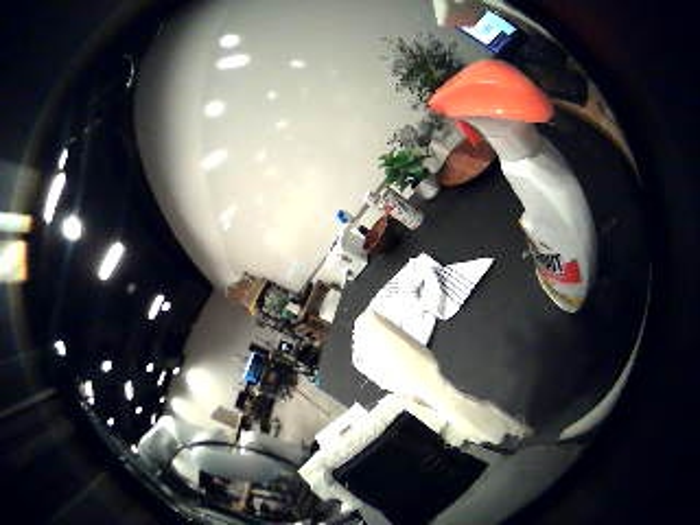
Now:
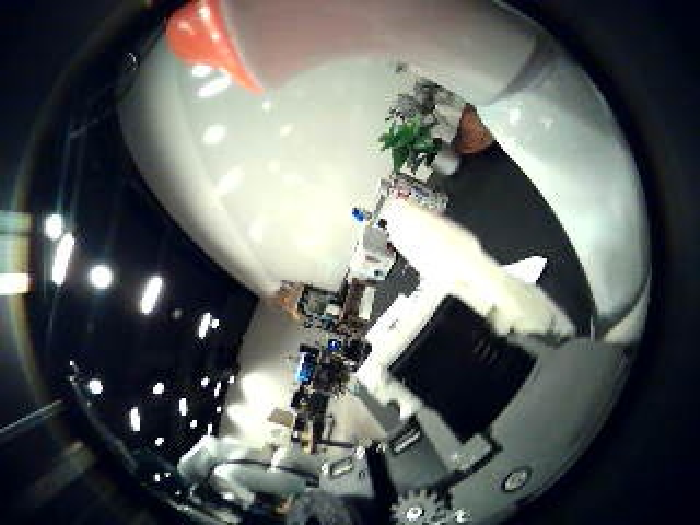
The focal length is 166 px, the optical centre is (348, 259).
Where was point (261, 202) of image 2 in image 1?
[246, 186]
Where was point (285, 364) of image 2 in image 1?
[232, 362]
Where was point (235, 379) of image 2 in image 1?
[179, 370]
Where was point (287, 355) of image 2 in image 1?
[235, 353]
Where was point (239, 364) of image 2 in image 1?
[185, 355]
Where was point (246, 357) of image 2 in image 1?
[192, 349]
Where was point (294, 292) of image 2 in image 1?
[254, 285]
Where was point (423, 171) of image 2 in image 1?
[408, 191]
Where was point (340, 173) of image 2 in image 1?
[332, 178]
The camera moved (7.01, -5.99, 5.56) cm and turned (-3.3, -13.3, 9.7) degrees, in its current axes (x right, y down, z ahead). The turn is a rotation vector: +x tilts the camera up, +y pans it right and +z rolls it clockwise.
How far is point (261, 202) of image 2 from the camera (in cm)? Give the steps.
Same point in image 1: (246, 186)
Lens distortion: too large to triangulate
Depth by eye ≈ 110.9 cm
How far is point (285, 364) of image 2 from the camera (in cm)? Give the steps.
Same point in image 1: (232, 362)
Lens distortion: too large to triangulate
Depth by eye ≈ 486.9 cm
